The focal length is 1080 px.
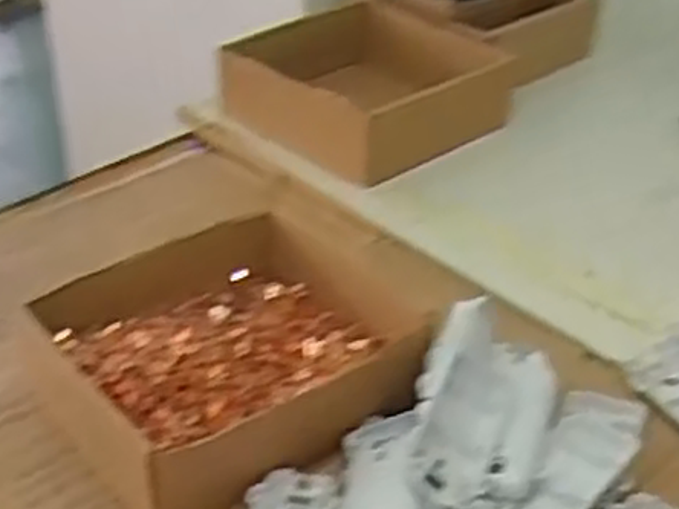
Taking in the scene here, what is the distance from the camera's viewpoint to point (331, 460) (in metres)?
0.65

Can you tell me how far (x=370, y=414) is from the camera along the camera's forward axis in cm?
65.0

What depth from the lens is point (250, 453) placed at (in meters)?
0.61

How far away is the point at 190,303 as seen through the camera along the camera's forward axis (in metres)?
0.72

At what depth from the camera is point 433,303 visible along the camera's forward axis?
0.75m

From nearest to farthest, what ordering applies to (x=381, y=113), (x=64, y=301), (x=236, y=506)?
(x=236, y=506)
(x=64, y=301)
(x=381, y=113)

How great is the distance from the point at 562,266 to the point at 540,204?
8.0 cm

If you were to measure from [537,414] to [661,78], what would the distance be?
0.58 metres

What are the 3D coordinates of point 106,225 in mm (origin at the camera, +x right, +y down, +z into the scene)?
(-188, -24, 856)

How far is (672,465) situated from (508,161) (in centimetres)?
36.4

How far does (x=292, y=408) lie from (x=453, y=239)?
296mm

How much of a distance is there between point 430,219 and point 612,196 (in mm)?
145

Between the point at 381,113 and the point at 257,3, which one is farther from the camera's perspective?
the point at 257,3

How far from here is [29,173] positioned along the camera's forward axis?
7.484 feet

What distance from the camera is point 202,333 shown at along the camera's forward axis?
2.214 feet

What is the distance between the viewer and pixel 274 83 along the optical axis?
93.2 centimetres

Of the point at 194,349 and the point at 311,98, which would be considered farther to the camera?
the point at 311,98

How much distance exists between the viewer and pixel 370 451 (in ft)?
2.04

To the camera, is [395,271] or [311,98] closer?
[395,271]

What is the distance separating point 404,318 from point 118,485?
0.22m

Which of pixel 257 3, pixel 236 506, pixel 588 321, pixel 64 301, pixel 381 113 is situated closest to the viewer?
pixel 236 506

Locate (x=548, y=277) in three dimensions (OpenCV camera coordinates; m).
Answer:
(0.155, 0.017, 0.831)

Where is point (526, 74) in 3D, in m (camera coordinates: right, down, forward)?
(0.179, -0.174, 1.073)
